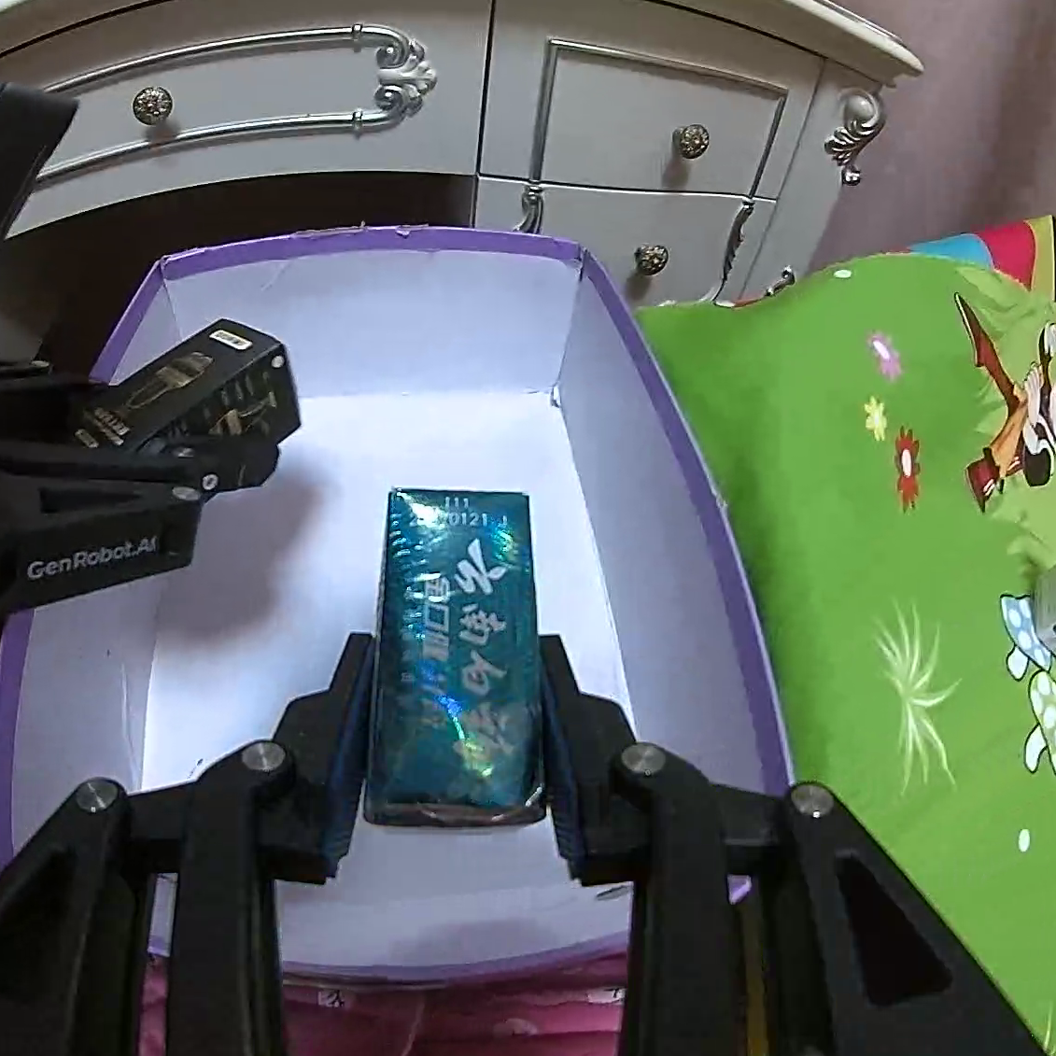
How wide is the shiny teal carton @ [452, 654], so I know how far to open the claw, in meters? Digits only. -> 0.030
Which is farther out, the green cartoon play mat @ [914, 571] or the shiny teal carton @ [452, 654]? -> green cartoon play mat
